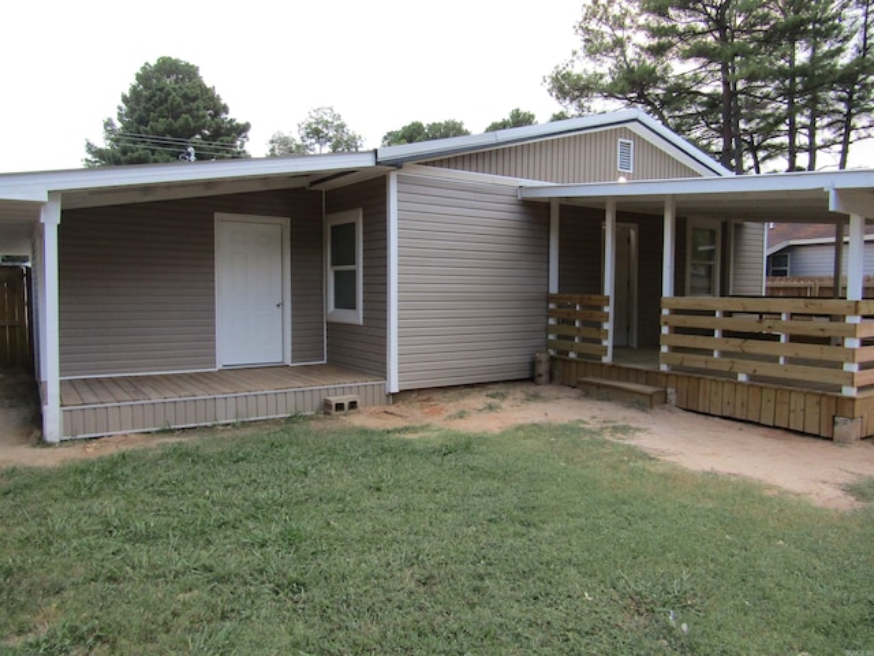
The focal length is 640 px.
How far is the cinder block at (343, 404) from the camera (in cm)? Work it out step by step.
Endpoints: (323, 406), (359, 403)
Actual size ≈ 38.2 cm
Apparent size = √((359 − 323)² + (406 − 403)²) = 36 px
Depth = focal length × actual size ÷ apparent size = 640 × 38.2 ÷ 36 = 679.1 cm
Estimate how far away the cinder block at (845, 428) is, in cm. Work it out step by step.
Endpoints: (832, 430), (861, 430)
Actual size ≈ 25.0 cm
Apparent size = 861 − 832 = 29 px
Depth = focal length × actual size ÷ apparent size = 640 × 25.0 ÷ 29 = 551.7 cm
